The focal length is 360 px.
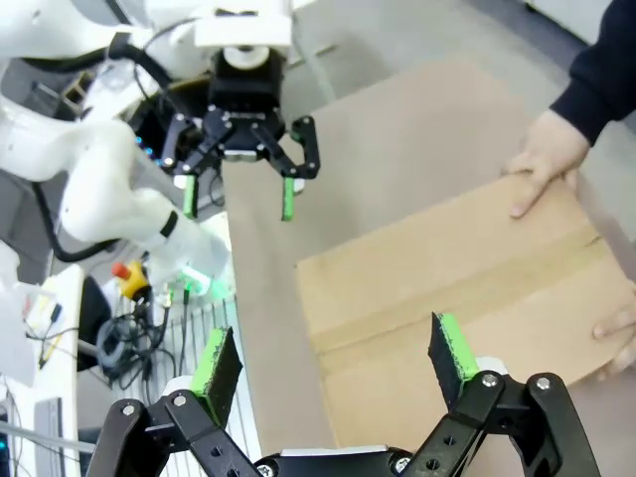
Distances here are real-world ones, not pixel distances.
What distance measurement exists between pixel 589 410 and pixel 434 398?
0.692ft

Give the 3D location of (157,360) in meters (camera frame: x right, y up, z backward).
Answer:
(-0.369, -0.262, -0.750)

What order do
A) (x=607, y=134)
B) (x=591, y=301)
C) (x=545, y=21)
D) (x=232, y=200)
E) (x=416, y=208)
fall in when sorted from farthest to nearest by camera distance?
(x=545, y=21) → (x=607, y=134) → (x=232, y=200) → (x=416, y=208) → (x=591, y=301)

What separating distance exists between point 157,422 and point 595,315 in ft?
1.244

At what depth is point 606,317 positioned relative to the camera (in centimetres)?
27.7

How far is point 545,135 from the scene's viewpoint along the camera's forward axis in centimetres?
36.1

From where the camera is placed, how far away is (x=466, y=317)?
348mm

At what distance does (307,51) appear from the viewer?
1.514m

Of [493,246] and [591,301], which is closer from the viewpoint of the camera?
[591,301]

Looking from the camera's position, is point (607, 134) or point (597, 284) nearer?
point (597, 284)

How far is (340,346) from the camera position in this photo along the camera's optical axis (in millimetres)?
389

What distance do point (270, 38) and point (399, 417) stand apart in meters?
0.366

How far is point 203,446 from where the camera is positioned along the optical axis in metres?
0.087

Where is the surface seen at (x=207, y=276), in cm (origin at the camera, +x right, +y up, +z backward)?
(-23.7, -6.5, -74.8)

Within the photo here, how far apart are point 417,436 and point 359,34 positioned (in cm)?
259.4

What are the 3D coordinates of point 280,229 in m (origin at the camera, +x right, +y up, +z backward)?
(-0.067, 0.030, -0.643)

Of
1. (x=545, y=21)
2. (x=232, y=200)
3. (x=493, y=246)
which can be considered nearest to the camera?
(x=493, y=246)

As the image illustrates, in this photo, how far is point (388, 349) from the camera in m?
0.367

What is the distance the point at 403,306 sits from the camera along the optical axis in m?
0.380

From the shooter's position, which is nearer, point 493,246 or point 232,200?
point 493,246

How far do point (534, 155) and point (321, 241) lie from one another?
35.1 centimetres

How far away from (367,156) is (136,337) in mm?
663

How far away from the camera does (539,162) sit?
364 mm
